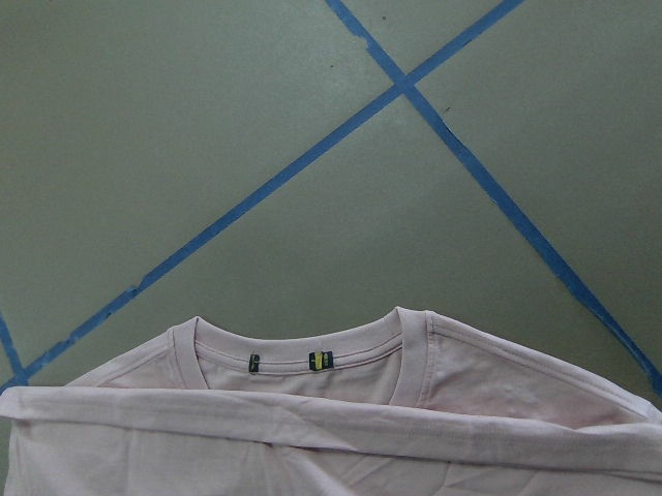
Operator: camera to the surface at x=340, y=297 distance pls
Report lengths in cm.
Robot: 33.9 centimeters
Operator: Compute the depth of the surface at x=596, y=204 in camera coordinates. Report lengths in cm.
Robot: 30.5 centimeters
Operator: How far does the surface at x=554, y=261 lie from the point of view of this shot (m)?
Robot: 0.305 meters
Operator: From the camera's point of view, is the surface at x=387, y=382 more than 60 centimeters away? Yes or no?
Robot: no
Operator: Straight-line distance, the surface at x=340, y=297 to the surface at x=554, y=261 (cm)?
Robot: 14.2 centimeters
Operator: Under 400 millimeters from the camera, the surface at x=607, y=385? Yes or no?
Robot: yes
